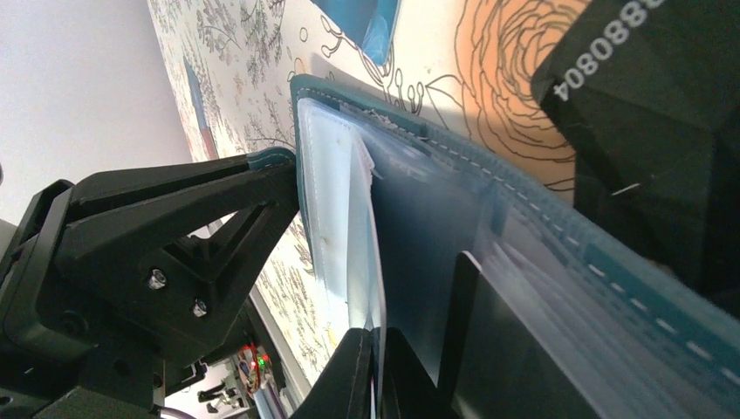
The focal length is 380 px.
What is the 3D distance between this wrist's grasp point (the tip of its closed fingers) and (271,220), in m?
0.074

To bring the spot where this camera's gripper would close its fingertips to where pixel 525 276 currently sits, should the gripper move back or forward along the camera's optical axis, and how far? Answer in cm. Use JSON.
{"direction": "back", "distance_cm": 3.7}

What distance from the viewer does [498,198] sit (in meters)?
0.060

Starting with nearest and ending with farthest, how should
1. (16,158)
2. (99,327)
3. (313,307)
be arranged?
(99,327), (313,307), (16,158)

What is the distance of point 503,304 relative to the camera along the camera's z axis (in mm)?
66

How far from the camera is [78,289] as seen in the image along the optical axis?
4.41 inches

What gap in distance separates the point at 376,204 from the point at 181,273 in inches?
3.48

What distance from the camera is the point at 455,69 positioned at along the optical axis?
69 millimetres

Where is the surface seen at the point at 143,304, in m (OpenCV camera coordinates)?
(-0.076, 0.031, 0.125)

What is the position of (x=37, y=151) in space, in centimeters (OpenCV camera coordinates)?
(-46.8, -8.6, 51.9)

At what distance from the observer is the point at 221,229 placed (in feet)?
0.547

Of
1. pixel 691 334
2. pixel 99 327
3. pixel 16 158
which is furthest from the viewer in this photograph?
pixel 16 158

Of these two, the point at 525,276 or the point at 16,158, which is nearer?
the point at 525,276

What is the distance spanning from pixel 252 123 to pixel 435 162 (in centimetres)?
16.3

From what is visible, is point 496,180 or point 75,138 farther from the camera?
point 75,138

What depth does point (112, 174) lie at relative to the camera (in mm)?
142

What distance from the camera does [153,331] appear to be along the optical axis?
130mm

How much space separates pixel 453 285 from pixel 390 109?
0.042 meters

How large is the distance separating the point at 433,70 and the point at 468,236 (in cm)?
3.3

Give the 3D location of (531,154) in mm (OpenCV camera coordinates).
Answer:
(26, -9, 60)

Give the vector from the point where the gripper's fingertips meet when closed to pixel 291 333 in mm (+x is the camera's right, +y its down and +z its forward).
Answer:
(-68, 64, 209)

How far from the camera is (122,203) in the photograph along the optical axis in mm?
134

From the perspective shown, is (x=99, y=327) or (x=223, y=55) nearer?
(x=99, y=327)

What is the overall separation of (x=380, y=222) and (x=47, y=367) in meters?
0.100

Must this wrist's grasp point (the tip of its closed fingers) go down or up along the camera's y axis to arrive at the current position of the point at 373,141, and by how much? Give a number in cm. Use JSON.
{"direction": "up", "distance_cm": 5.0}

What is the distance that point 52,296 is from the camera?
4.06 inches

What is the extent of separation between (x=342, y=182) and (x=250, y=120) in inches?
4.79
